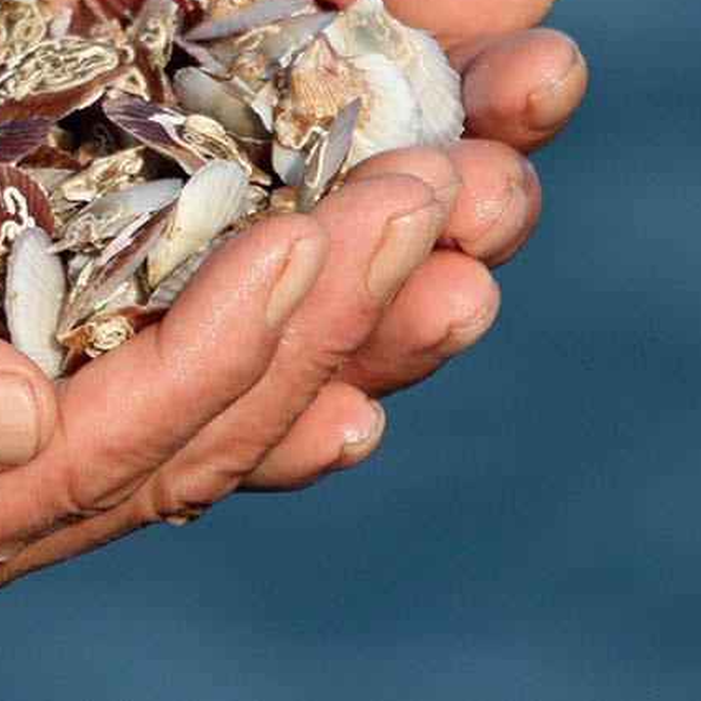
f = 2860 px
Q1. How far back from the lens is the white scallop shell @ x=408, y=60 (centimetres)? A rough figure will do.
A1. The camera is 52 cm from the white scallop shell @ x=408, y=60.

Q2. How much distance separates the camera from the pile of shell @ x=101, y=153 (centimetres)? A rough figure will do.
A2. About 53 cm from the camera.

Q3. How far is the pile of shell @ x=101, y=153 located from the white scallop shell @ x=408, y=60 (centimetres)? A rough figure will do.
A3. Just about 6 cm.

